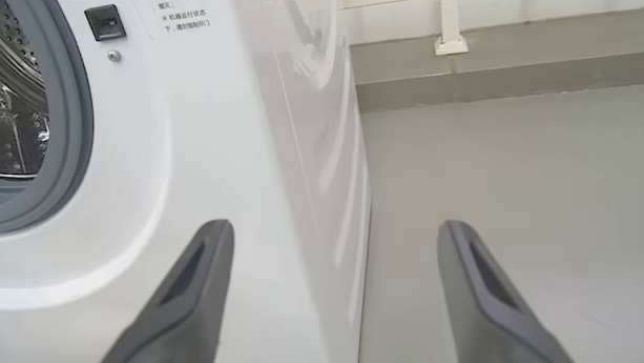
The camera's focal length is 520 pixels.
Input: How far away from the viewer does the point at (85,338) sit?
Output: 509 mm
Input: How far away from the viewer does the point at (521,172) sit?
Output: 927 mm
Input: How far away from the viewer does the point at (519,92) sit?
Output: 1153 mm
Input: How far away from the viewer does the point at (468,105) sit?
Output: 1180 mm
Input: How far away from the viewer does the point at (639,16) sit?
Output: 1239 mm
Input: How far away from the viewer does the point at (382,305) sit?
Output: 718 mm
